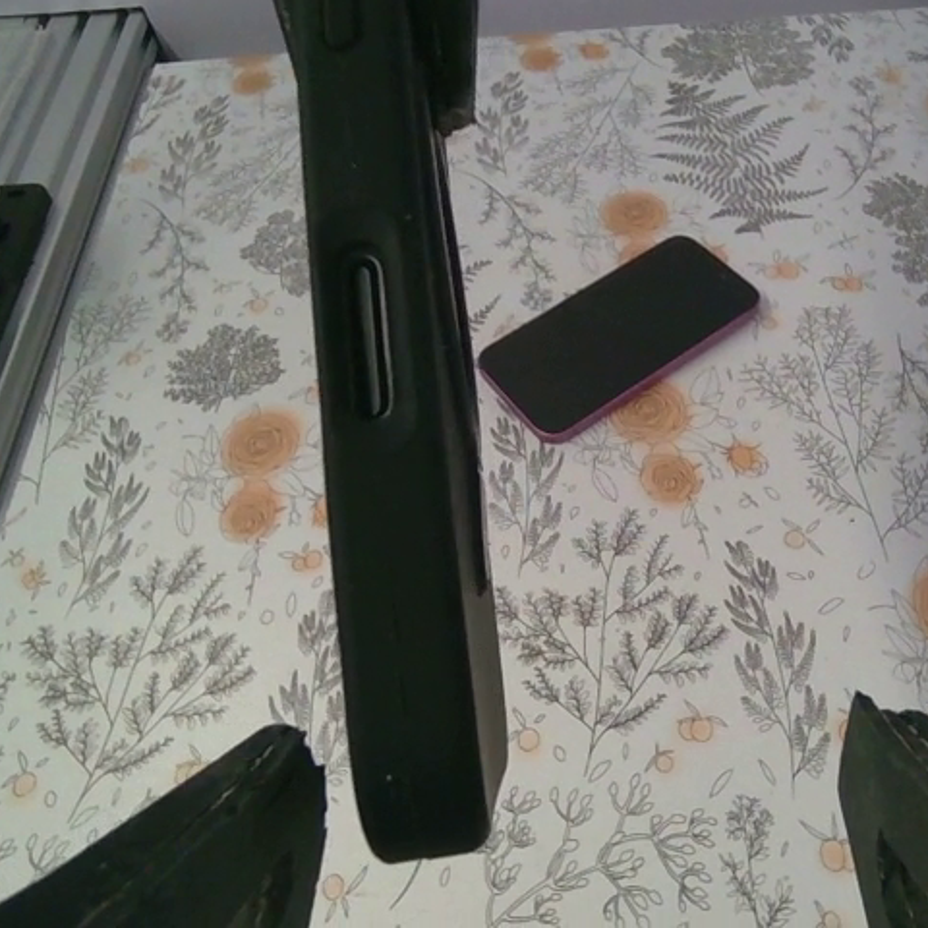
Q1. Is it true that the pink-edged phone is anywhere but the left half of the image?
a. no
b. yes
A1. b

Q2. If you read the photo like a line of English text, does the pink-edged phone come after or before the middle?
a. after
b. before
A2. a

